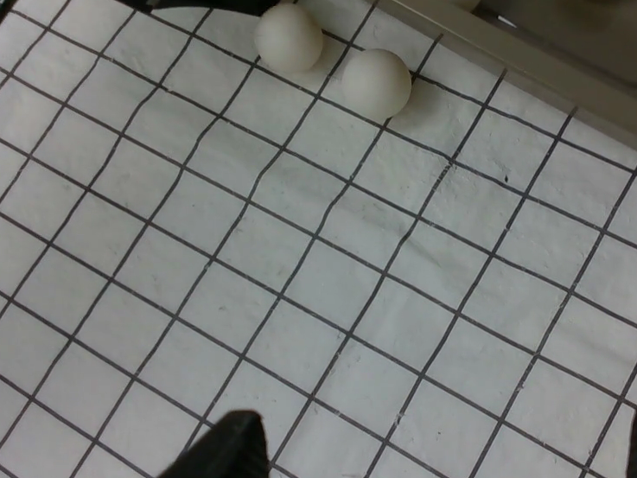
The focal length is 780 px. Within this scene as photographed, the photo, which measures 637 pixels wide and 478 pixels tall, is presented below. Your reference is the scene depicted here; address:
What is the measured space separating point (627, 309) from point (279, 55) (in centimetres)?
24.9

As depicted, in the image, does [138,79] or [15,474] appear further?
[138,79]

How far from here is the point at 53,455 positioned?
45.4 centimetres

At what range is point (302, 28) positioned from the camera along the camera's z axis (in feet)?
1.539

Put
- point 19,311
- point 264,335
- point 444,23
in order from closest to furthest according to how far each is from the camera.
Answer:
point 444,23 → point 264,335 → point 19,311

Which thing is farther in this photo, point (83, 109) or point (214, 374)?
point (83, 109)

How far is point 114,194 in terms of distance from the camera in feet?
1.627

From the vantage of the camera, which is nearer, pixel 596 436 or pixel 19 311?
pixel 596 436

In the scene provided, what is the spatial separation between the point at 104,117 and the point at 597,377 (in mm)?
336

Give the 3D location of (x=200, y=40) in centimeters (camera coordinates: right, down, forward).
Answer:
(-7.4, -12.6, 51.5)

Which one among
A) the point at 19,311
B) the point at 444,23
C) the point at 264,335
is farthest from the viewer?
the point at 19,311

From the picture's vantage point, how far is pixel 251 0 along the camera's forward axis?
0.469 meters

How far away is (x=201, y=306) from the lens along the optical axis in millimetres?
460

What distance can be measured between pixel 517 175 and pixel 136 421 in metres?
0.253

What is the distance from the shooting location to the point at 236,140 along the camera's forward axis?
48.6 cm

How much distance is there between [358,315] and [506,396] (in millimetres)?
92

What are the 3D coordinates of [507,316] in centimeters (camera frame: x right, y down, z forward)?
(10.1, 4.2, 41.2)

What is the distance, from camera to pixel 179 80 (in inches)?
20.07

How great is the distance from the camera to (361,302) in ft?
1.430

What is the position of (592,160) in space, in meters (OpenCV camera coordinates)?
(0.154, -0.045, 0.428)

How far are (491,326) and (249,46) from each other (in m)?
0.234

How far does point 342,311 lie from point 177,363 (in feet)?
0.320

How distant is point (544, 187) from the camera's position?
43.0 centimetres
